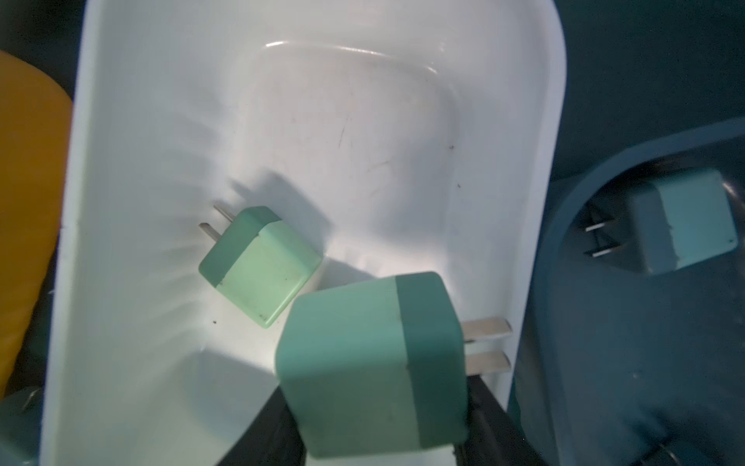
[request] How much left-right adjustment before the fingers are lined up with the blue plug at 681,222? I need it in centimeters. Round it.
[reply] Right: 14 cm
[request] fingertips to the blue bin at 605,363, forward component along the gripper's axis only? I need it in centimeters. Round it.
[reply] 4 cm
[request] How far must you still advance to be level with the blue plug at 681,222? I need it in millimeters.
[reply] 50 mm
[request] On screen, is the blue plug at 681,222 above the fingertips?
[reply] Yes
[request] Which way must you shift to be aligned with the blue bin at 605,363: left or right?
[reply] Right
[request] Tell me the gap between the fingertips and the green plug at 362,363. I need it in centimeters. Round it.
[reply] 3 cm
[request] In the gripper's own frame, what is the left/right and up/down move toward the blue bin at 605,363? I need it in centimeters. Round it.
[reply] Right: 13 cm; down: 5 cm
